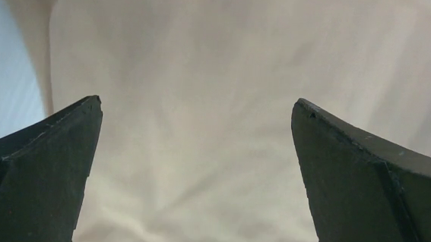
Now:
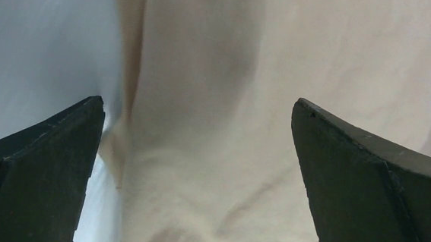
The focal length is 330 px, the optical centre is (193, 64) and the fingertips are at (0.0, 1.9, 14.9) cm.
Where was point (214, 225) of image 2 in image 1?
[147, 221]
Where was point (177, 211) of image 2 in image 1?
[104, 207]
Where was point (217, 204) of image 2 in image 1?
[147, 202]
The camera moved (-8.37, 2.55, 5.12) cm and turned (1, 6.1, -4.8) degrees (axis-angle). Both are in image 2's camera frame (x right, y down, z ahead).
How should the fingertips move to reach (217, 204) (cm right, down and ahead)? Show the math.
Match in image 1: (147, 202)
Lens distortion: small
Without the rotation = (147, 202) rotated by (-1, -6.1, 4.8) degrees = (98, 206)
Shift in x = 98 - 217 = -119 px
Pixels from centre = 98 - 193 = -95 px
Depth = (focal length × move right - pixels from centre × move ahead) / shift = (330 × (-8.37) - (-95) × 5.12) / (-119) = (-2762.1 - (-486.4)) / (-119) = -2275.7 / (-119) = 19.1 cm
Right of the camera = (x - centre x) × depth / focal length = (217 - 193) × 19.1 / 330 = 1.4 cm
Down from the camera = (y - centre y) × depth / focal length = (204 - 64) × 19.1 / 330 = 8.1 cm
Offset = (right, down, depth) - fingertips = (1.4, 8.1, 19.1) - (0.0, 1.9, 14.9) = (1.4, 6.2, 4.2) cm
If I closed now, would that point be between the fingertips? no
